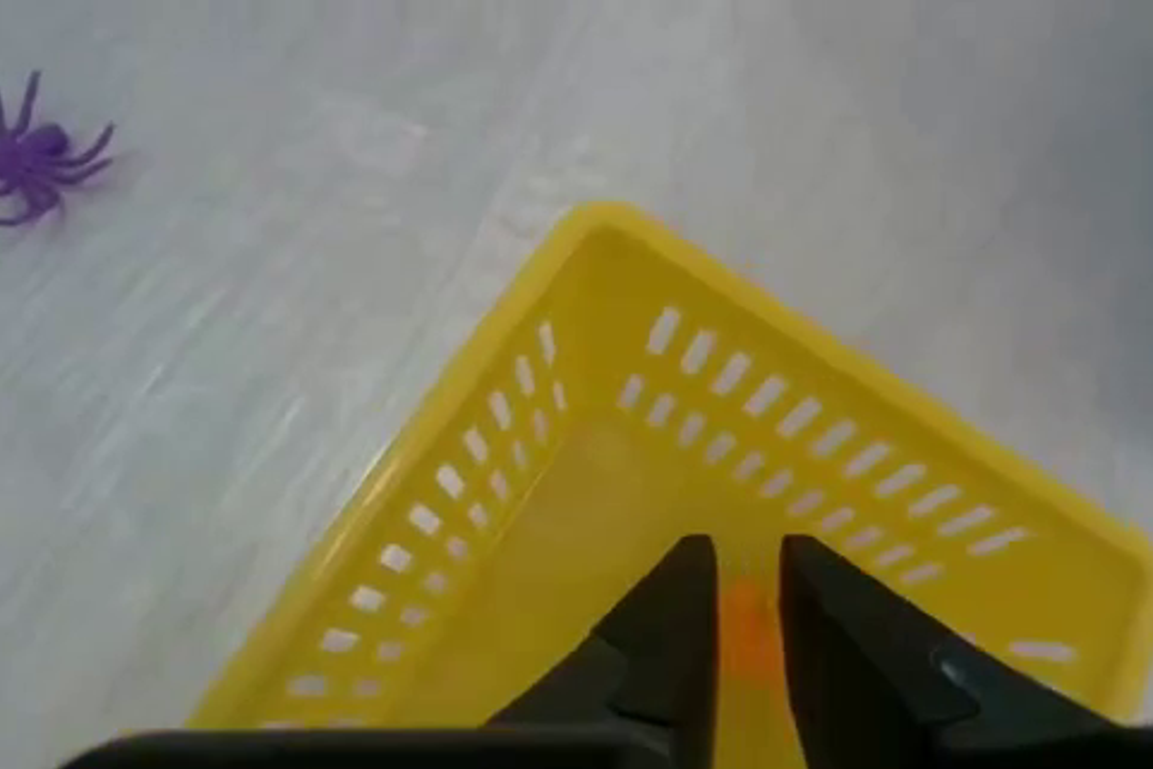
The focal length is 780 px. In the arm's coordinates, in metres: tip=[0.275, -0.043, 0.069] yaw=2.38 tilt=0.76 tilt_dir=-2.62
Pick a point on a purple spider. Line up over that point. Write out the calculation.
Purple spider: at (10, 164)
Going straight down, the gripper lands at: (658, 625)
Error right in the image ≈ -0.134 m
Error up in the image ≈ 0.084 m
Image right, in the arm's axes = (cos(yaw), sin(yaw)) = (cos(2.38), sin(2.38)) = (-0.724, 0.690)
Image up, in the arm's axes = (-sin(yaw), cos(yaw)) = (-0.690, -0.724)
Move = error right × image right + error up × image up = -0.134 × (-0.724, 0.690) + 0.084 × (-0.690, -0.724) = (0.039, -0.153) m
New position = tip + move = (0.275, -0.043) + (0.039, -0.153) = (0.314, -0.196) m
Distance to move = √(0.039² + (-0.153)²) = 0.158 m
Lined up already (within 0.02 m)? 0.158 ≥ 0.02, so no
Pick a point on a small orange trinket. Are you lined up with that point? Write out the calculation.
Small orange trinket: at (746, 633)
Going straight down, the gripper lands at: (658, 625)
Error right in the image ≈ 0.018 m
Error up in the image ≈ -0.001 m
Image right, in the arm's axes = (cos(yaw), sin(yaw)) = (cos(2.38), sin(2.38)) = (-0.724, 0.690)
Image up, in the arm's axes = (-sin(yaw), cos(yaw)) = (-0.690, -0.724)
Move = error right × image right + error up × image up = 0.018 × (-0.724, 0.690) + (-0.001) × (-0.690, -0.724) = (-0.012, 0.013) m
New position = tip + move = (0.275, -0.043) + (-0.012, 0.013) = (0.263, -0.030) m
Distance to move = √((-0.012)² + 0.013²) = 0.018 m
Lined up (within 0.02 m)? 0.018 < 0.02, so yes
